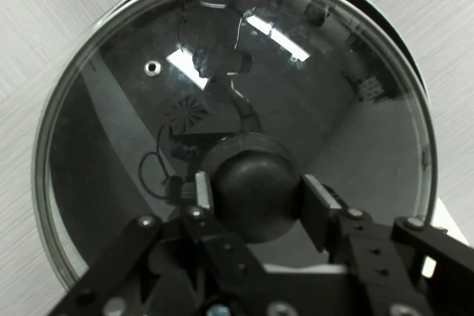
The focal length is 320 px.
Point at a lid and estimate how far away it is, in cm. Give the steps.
Position in the image: (192, 71)
Endpoints: (35, 155), (420, 81)
Span in pixels = sqrt((420 - 35)**2 + (155 - 81)**2) = 392 px
Real span ~ 25.3 cm
Distance from the camera = focal length * real span / span in pixels = 320 * 25.3 / 392 = 20.7 cm
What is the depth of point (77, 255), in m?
0.218
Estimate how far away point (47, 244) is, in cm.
21.3
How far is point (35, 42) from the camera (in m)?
0.294
